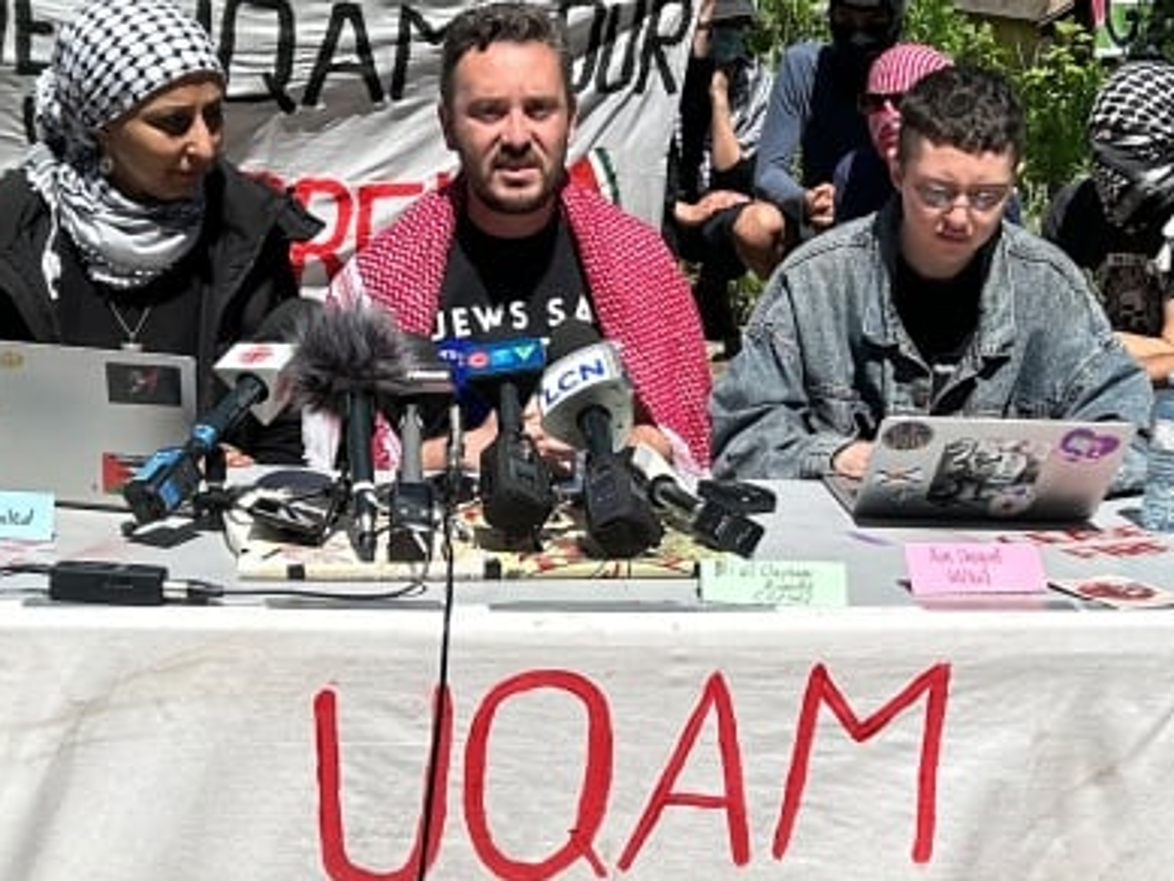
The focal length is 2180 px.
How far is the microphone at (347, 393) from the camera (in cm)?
321.1
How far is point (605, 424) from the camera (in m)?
3.12
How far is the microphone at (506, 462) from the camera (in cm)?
308.6
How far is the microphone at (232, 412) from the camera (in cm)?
318.4
